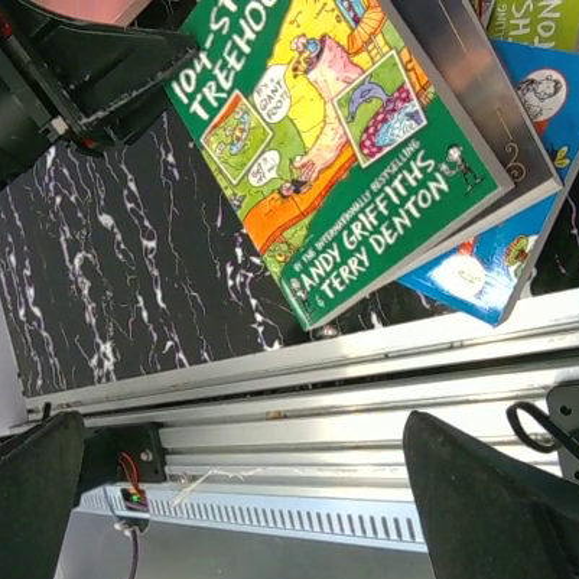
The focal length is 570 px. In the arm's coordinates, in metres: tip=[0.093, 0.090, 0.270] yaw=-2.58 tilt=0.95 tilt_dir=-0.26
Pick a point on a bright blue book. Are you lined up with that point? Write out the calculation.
Bright blue book: at (565, 90)
Where the gripper would land, going straight down: (552, 307)
Error right in the picture ~ 0.015 m
Error up in the picture ~ 0.108 m
Picture right, in the arm's axes = (cos(yaw), sin(yaw)) = (cos(-2.58), sin(-2.58)) = (-0.846, -0.533)
Picture up, in the arm's axes = (-sin(yaw), cos(yaw)) = (0.533, -0.846)
Move = error right * picture right + error up * picture up = 0.015 * (-0.846, -0.533) + 0.108 * (0.533, -0.846) = (0.045, -0.099) m
Target = tip + move = (0.093, 0.090) + (0.045, -0.099) = (0.138, -0.009) m
Length of the move = sqrt(0.045**2 + (-0.099)**2) = 0.109 m
Lined up (within 0.02 m)? 0.109 >= 0.02, so no
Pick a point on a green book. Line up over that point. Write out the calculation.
Green book: at (350, 162)
Where the gripper would land, going straight down: (552, 307)
Error right in the picture ~ -0.068 m
Error up in the picture ~ 0.079 m
Picture right, in the arm's axes = (cos(yaw), sin(yaw)) = (cos(-2.58), sin(-2.58)) = (-0.846, -0.533)
Picture up, in the arm's axes = (-sin(yaw), cos(yaw)) = (0.533, -0.846)
Move = error right * picture right + error up * picture up = -0.068 * (-0.846, -0.533) + 0.079 * (0.533, -0.846) = (0.100, -0.031) m
Target = tip + move = (0.093, 0.090) + (0.100, -0.031) = (0.193, 0.059) m
Length of the move = sqrt(0.100**2 + (-0.031)**2) = 0.105 m
Lined up to begin with (within 0.02 m)? 0.105 >= 0.02, so no
